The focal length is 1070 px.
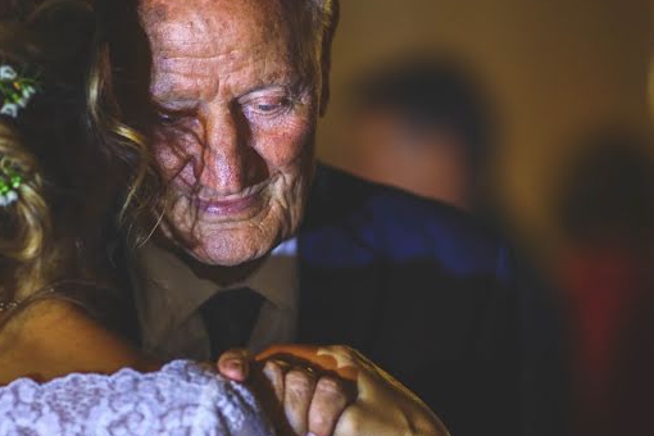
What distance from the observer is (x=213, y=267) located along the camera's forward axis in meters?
1.95

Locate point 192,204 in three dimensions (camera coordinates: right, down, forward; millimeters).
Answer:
(-212, -21, 1709)

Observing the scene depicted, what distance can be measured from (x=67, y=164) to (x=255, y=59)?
501mm

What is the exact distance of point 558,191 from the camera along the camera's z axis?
16.4ft

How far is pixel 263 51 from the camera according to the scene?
65.3 inches

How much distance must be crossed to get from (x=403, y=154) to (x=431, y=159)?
0.13m

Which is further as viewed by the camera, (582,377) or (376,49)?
(376,49)

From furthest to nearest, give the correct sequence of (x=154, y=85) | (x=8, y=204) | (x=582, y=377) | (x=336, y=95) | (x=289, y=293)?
(x=336, y=95) > (x=582, y=377) > (x=289, y=293) > (x=154, y=85) > (x=8, y=204)

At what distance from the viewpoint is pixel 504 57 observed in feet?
16.4

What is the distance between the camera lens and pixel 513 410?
1.95 meters

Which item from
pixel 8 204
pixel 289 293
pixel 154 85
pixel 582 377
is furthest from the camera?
pixel 582 377

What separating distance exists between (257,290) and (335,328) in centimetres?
16

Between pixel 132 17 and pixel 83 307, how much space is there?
623mm

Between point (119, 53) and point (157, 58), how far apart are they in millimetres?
61

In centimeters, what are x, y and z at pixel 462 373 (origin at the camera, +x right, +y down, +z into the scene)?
(25, 29, 197)

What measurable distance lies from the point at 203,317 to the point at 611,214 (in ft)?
8.10

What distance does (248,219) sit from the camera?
1756 mm

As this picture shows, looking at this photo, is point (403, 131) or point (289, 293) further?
point (403, 131)

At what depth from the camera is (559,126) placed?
5116 millimetres

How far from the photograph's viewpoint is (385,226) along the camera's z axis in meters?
2.06

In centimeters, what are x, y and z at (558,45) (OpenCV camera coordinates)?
(111, -83, 511)

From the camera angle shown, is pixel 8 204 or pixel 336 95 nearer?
pixel 8 204

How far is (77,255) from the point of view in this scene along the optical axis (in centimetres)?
121
